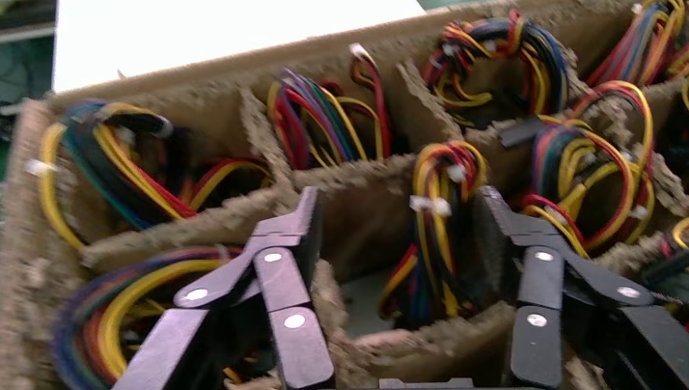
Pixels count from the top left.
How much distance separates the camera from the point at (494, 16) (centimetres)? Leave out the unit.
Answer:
25.4
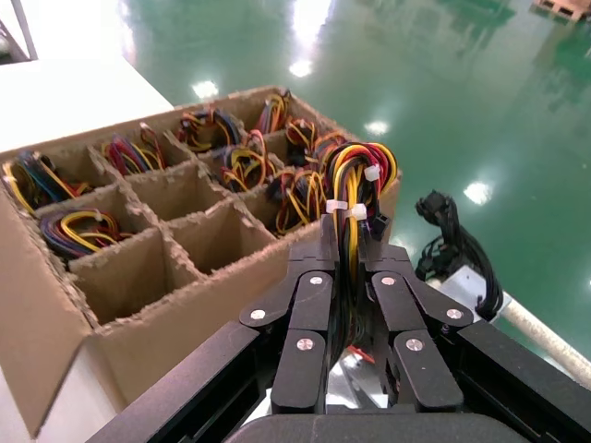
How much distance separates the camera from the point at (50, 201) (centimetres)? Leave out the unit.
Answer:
43.2
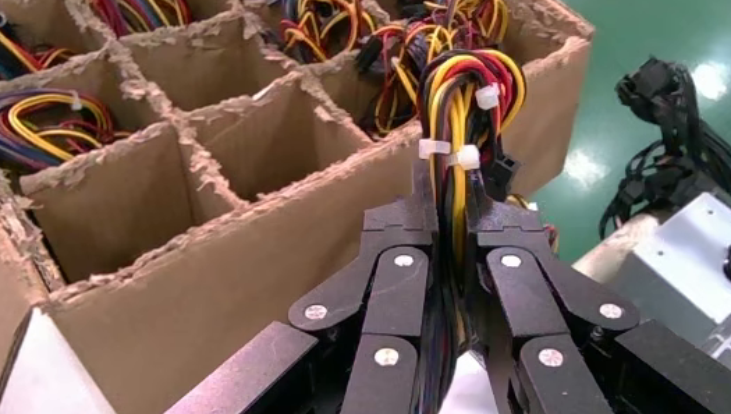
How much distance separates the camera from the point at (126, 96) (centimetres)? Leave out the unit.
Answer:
39.4
